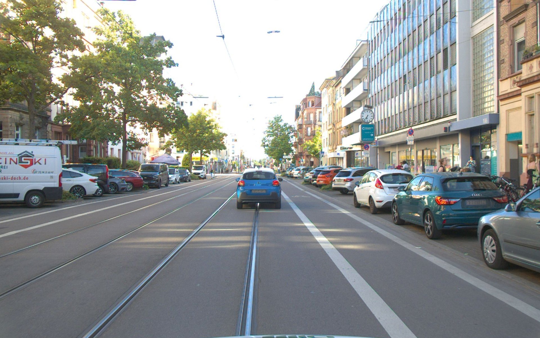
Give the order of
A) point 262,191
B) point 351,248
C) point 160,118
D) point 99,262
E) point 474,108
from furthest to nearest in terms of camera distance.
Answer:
1. point 160,118
2. point 474,108
3. point 262,191
4. point 351,248
5. point 99,262

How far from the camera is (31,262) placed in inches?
293

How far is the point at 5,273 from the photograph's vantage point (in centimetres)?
674

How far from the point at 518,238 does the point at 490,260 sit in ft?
3.38

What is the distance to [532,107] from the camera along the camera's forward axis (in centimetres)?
1939

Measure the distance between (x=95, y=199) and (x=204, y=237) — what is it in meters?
15.1

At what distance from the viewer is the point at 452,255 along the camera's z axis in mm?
8111

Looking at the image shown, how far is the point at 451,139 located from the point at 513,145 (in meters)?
8.27

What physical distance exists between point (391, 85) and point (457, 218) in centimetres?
3657

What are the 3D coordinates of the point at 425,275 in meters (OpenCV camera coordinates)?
(2.20, 1.51, 6.61)

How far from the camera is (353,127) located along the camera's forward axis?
60.1m

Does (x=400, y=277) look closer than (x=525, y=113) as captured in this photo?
Yes

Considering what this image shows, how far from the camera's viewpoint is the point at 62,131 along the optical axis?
39570mm

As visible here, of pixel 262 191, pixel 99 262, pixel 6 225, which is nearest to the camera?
pixel 99 262

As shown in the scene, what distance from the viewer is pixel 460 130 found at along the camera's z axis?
2887 centimetres

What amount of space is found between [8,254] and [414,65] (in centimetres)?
3454

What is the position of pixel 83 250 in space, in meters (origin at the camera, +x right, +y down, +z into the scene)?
(-3.63, 1.52, 8.64)

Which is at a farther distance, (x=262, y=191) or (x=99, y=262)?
(x=262, y=191)

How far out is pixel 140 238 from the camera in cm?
986

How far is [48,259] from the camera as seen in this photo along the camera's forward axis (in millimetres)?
7620

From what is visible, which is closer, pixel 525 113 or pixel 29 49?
pixel 29 49

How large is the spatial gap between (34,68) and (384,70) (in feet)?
117

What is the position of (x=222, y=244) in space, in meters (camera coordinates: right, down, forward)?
(-1.03, 1.47, 9.04)
